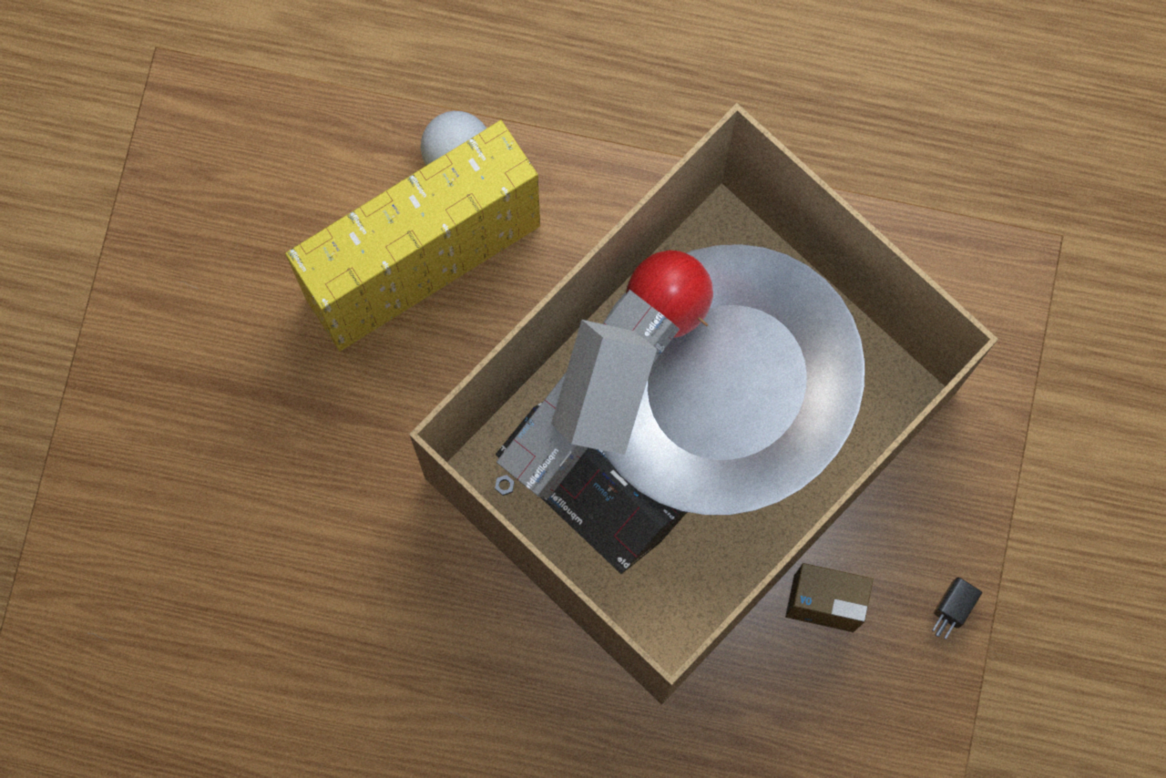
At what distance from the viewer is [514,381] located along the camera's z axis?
7.102ft

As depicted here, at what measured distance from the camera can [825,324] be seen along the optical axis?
82.61 inches

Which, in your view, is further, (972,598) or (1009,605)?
(1009,605)

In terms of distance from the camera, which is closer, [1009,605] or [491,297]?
[491,297]

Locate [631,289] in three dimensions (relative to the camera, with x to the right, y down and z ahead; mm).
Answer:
(43, -87, 2087)

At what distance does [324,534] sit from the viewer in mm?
2190

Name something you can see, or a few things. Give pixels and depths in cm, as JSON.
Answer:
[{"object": "nut", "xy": [504, 479], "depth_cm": 219.2}, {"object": "charger", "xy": [956, 605], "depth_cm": 214.5}]

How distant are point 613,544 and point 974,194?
1.211m

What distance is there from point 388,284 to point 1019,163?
4.216ft

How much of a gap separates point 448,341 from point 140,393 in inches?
11.39

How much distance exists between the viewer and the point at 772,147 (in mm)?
2049

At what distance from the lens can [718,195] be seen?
2255 millimetres

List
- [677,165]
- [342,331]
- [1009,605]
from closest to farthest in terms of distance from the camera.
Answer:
[677,165] → [342,331] → [1009,605]

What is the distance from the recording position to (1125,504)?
3.051m

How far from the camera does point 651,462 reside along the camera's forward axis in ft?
6.896

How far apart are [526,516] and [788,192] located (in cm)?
38.0

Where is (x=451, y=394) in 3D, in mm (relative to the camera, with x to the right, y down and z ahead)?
(-110, 4, 1993)

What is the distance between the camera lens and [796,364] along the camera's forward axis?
2103mm
